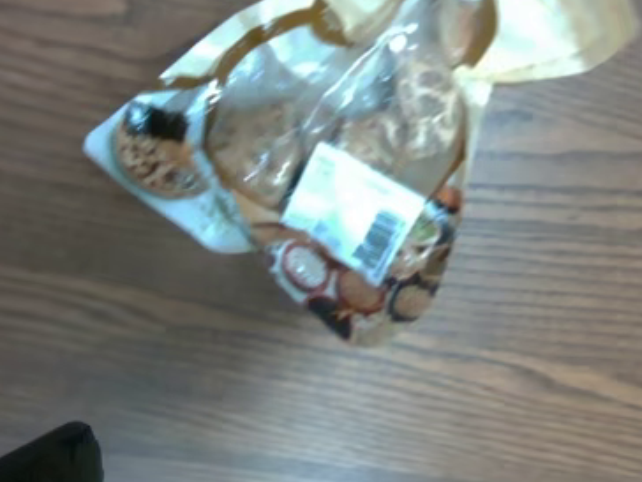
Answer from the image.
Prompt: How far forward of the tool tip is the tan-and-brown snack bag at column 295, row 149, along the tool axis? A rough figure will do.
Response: about 14 centimeters

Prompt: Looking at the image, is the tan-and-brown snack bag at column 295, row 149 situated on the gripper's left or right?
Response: left

